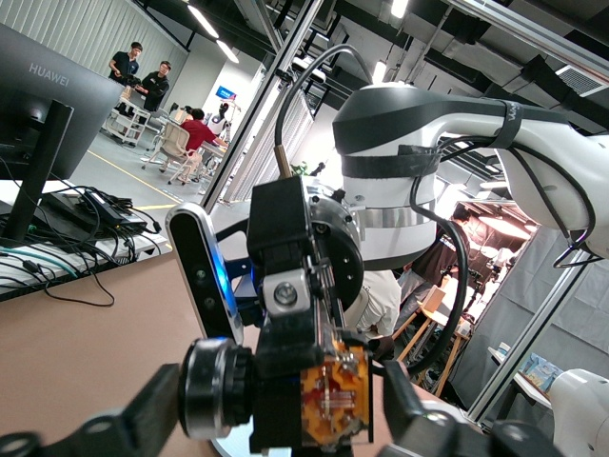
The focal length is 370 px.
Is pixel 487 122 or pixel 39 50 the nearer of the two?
pixel 487 122

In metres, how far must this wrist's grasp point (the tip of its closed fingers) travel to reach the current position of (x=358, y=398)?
0.037

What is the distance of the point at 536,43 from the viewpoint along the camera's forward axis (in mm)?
1126

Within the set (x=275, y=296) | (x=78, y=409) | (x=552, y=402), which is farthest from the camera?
(x=552, y=402)

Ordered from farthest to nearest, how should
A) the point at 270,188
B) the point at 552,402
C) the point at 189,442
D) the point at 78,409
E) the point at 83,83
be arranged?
the point at 83,83
the point at 552,402
the point at 189,442
the point at 78,409
the point at 270,188

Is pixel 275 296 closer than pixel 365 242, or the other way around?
pixel 275 296

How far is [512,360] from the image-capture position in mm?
1304

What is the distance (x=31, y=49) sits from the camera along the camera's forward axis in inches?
28.88

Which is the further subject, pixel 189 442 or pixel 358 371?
pixel 189 442

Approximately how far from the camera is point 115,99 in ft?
3.444

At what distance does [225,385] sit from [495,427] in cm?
9.3

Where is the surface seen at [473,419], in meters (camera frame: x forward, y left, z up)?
(1.321, -0.600, -0.675)

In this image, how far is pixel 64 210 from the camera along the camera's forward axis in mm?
1023

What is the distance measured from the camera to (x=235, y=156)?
1.255 metres

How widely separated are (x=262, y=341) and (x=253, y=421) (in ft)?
0.100

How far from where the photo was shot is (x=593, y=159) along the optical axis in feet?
1.454

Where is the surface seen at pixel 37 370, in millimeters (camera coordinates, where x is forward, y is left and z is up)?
(557, 411, -210)

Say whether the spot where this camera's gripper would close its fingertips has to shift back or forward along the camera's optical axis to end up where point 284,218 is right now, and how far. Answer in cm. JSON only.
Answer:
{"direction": "forward", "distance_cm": 3.6}

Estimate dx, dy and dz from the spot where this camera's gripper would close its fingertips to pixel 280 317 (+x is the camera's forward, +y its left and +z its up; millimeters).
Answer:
(1, 2, 24)

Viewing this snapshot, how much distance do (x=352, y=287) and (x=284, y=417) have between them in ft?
0.526

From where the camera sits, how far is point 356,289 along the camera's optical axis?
29.4 centimetres

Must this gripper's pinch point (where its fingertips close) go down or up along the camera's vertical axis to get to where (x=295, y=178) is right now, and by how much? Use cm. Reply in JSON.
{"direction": "up", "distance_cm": 9.6}

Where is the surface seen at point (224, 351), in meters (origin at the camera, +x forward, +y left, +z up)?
(0.152, 0.034, -0.049)

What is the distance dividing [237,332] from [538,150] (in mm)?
415

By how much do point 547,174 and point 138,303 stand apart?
0.850 metres

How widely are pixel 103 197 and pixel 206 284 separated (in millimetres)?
1096

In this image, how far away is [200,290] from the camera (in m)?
0.244
